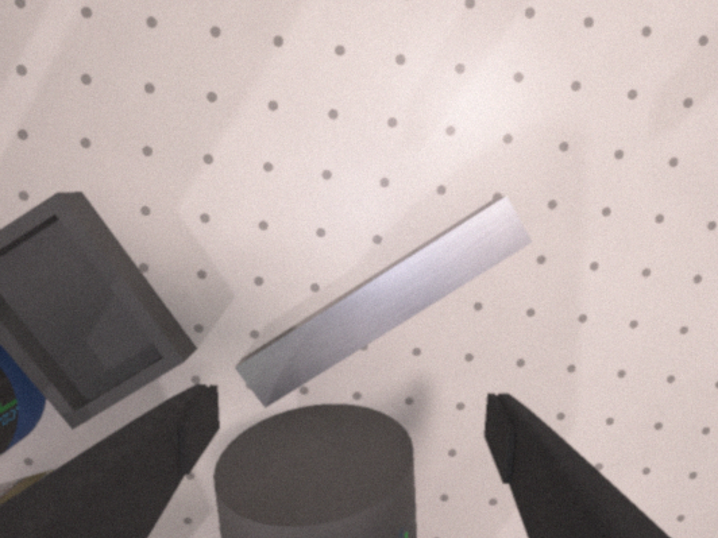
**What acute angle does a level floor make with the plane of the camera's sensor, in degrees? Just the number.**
11

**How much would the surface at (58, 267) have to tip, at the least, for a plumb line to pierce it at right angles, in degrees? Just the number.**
0

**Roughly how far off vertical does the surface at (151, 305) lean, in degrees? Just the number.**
1

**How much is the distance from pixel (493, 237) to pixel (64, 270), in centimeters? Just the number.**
16.2

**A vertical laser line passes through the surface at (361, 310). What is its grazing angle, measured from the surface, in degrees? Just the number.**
90

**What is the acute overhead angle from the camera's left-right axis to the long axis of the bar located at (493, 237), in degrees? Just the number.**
33

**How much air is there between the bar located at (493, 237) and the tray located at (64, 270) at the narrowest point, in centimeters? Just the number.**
1.8

